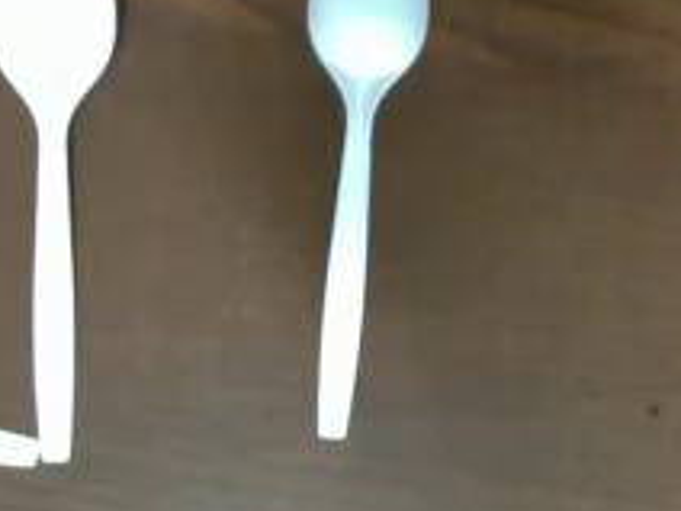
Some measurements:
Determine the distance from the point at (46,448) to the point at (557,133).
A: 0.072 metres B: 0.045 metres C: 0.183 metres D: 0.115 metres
C

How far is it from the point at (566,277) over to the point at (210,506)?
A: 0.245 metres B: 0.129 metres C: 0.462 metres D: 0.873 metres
B

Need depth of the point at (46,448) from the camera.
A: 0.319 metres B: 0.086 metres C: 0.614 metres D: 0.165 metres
A

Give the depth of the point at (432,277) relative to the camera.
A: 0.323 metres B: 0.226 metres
A

